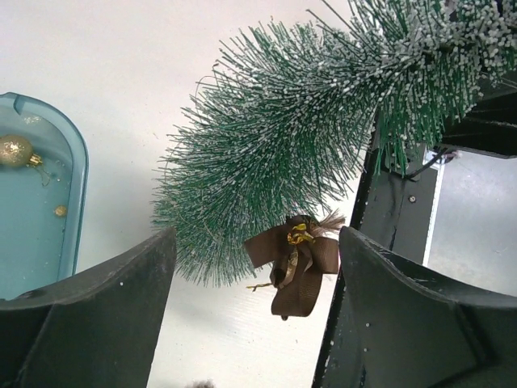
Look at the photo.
How far do the arm's fingertips sit from the translucent blue tub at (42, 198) (mm)?

roughly 360 mm

